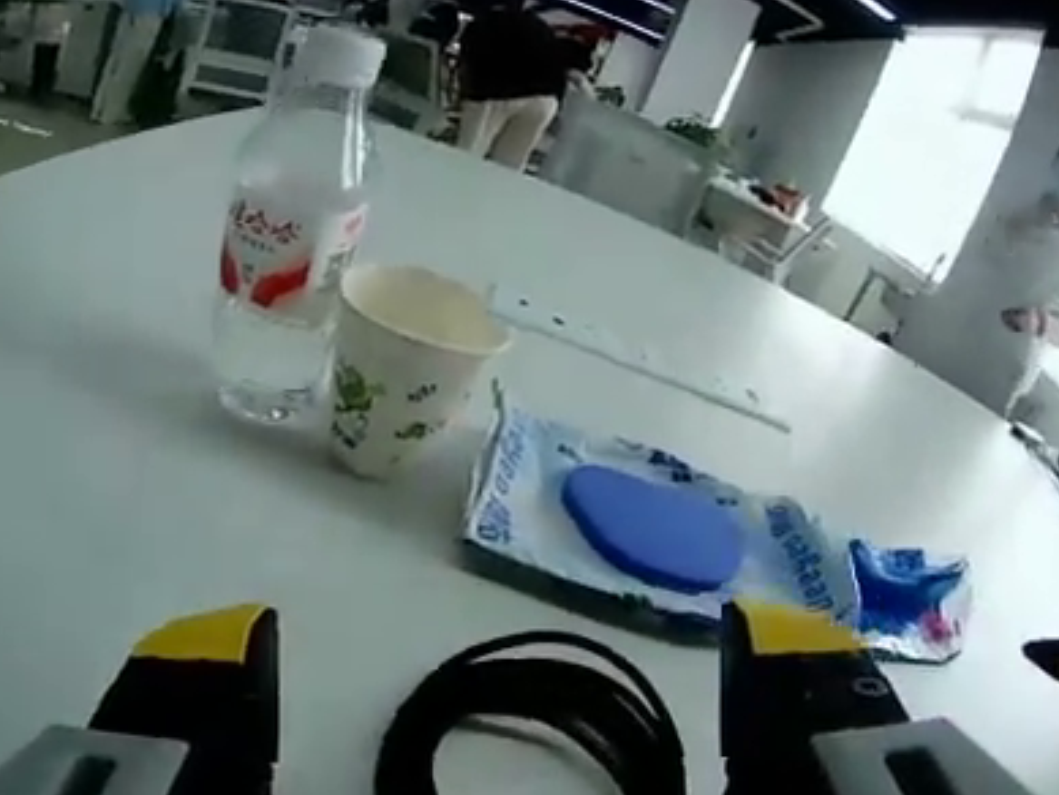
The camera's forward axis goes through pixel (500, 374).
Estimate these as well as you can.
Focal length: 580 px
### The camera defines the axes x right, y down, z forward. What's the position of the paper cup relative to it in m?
(-0.041, 0.011, 0.223)

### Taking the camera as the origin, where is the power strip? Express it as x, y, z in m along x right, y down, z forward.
(0.075, -0.023, 0.485)

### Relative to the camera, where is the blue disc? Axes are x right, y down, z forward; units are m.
(0.085, 0.090, 0.274)

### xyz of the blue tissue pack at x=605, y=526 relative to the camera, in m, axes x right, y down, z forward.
(0.051, 0.081, 0.265)

